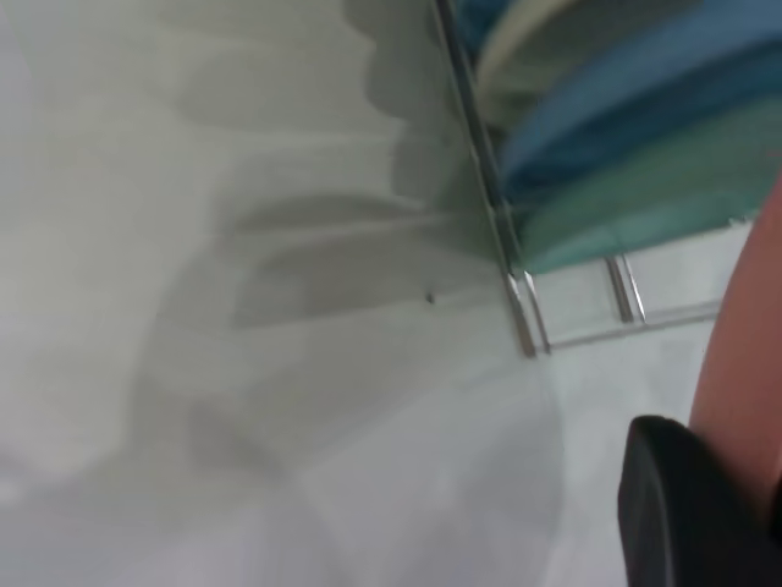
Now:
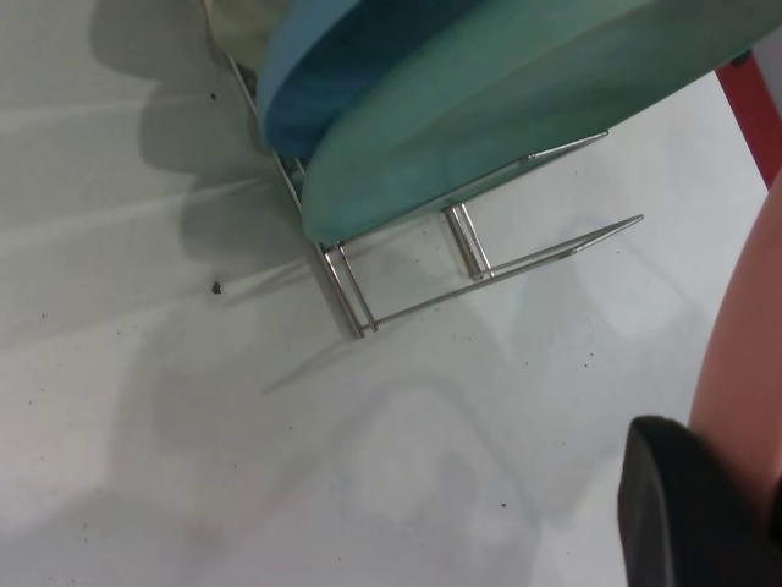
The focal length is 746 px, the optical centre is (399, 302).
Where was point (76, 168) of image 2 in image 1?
[342, 186]
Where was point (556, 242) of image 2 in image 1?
[697, 298]
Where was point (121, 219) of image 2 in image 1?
[369, 232]
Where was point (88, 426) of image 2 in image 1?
[332, 396]
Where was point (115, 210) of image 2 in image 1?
[365, 224]
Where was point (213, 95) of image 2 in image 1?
[443, 140]
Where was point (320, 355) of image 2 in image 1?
[501, 367]
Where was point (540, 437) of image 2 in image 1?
hidden
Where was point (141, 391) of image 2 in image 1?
[370, 375]
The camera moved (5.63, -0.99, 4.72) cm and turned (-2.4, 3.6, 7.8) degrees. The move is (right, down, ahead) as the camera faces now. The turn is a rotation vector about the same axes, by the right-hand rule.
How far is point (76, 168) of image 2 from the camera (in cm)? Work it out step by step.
In image 1: (342, 186)
Lens distortion: small
Without the rotation = (342, 186) rotated by (2.4, -3.6, -7.8) degrees = (276, 165)
Shift in x = 276 - 76 = 200 px
Pixels from centre = 276 - 399 = -123 px
Depth = (focal length * move right - pixels from centre * move ahead) / shift = (746 * 5.63 - (-123) * 4.72) / 200 = (4199.98 - (-580.56)) / 200 = 4780.54 / 200 = 23.9 cm
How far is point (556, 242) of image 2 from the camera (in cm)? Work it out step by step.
In image 1: (697, 298)
Lens distortion: small
Without the rotation = (697, 298) rotated by (2.4, -3.6, -7.8) degrees = (639, 231)
Shift in x = 639 - 556 = 83 px
Pixels from centre = 639 - 399 = 240 px
Depth = (focal length * move right - pixels from centre * move ahead) / shift = (746 * 5.63 - 240 * 4.72) / 83 = (4199.98 - 1132.8) / 83 = 3067.18 / 83 = 37.0 cm
